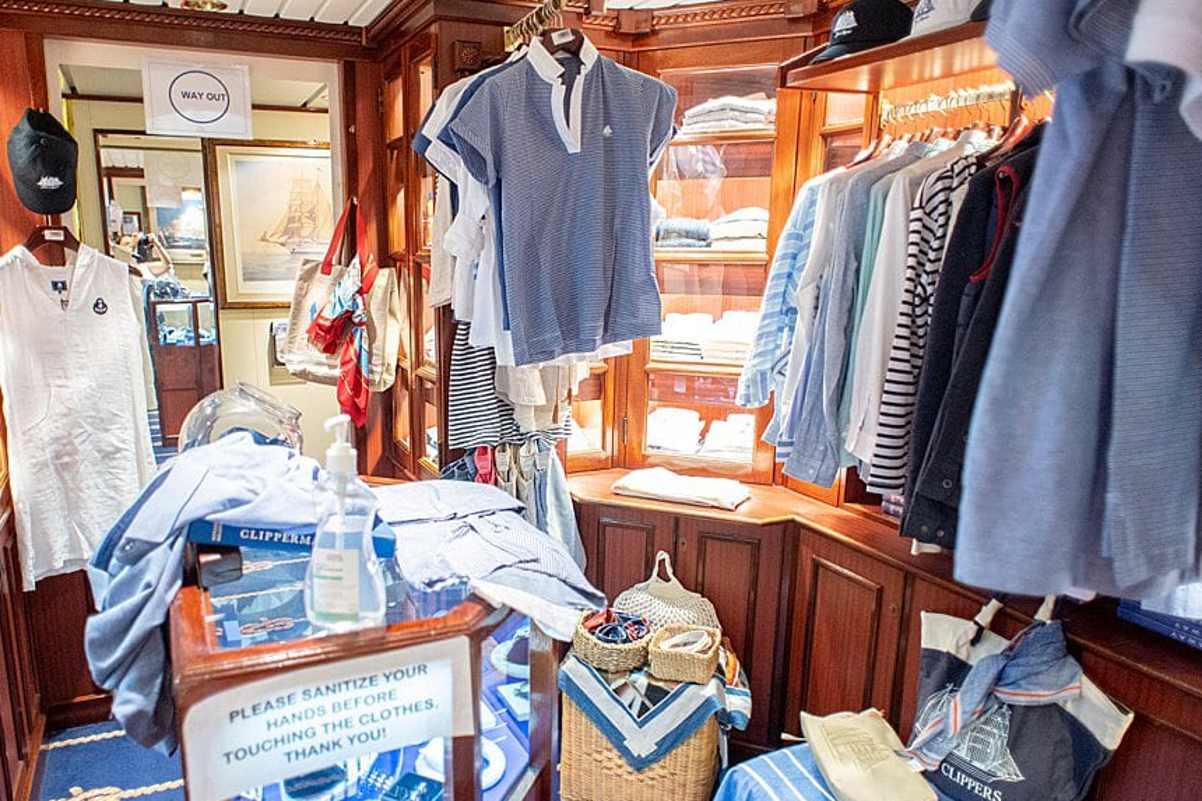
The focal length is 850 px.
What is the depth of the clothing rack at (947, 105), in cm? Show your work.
Edges: (880, 113), (1014, 92)
Actual size ≈ 37.6 cm
Apparent size = √((1014 - 880)² + (113 - 92)²) = 136 px
Distance from the camera = focal length × actual size / apparent size = 850 × 37.6 / 136 = 235.0 cm
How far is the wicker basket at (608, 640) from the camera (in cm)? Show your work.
Edges: (571, 643), (650, 642)
Actual size ≈ 24.9 cm
Apparent size = √((650 - 571)² + (643 - 642)²) = 79 px
Distance from the camera = focal length × actual size / apparent size = 850 × 24.9 / 79 = 267.9 cm
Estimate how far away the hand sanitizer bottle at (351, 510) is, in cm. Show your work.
Edges: (332, 417), (351, 631)
Actual size ≈ 29.5 cm
Apparent size = √((351 - 332)² + (631 - 417)²) = 215 px
Distance from the camera = focal length × actual size / apparent size = 850 × 29.5 / 215 = 116.6 cm
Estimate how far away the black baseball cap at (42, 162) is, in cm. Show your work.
Edges: (42, 110), (42, 216)
Actual size ≈ 33.6 cm
Apparent size = 216 - 110 = 106 px
Distance from the camera = focal length × actual size / apparent size = 850 × 33.6 / 106 = 269.4 cm
